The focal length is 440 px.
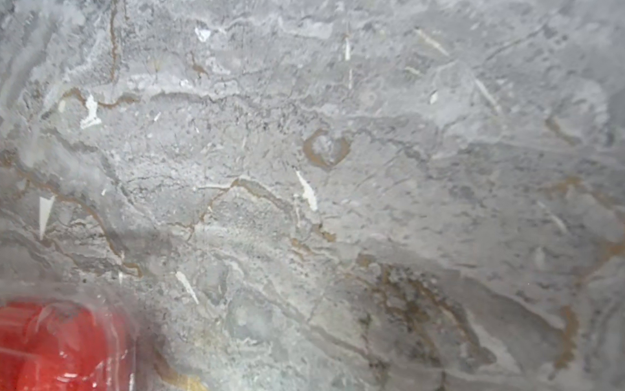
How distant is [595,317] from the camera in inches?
4.63

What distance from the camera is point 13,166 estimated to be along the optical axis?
19.0 cm

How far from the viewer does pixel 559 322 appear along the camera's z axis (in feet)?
0.392

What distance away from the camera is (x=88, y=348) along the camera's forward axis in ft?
0.447

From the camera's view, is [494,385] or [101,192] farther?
[101,192]

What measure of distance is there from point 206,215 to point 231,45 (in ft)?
0.189

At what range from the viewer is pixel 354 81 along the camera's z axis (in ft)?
0.462

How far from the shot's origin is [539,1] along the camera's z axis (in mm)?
128

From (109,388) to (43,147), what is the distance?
110 millimetres

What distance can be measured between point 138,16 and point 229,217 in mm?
89

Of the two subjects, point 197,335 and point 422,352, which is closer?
point 422,352

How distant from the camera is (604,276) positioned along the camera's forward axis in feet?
0.387

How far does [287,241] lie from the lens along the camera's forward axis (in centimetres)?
14.3

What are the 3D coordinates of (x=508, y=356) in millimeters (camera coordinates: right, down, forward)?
(48, 39, 122)

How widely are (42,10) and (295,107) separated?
142 millimetres

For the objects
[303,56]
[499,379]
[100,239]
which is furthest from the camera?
[100,239]

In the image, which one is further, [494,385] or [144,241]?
[144,241]

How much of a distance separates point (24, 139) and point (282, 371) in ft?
0.522

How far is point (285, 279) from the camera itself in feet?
0.466

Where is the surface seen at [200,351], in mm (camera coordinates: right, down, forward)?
(-41, 53, 149)

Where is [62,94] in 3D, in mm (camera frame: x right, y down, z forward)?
(-115, -43, 183)

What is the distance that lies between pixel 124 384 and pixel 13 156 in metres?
0.121

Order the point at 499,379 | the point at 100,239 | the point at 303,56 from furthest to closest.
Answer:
the point at 100,239
the point at 303,56
the point at 499,379
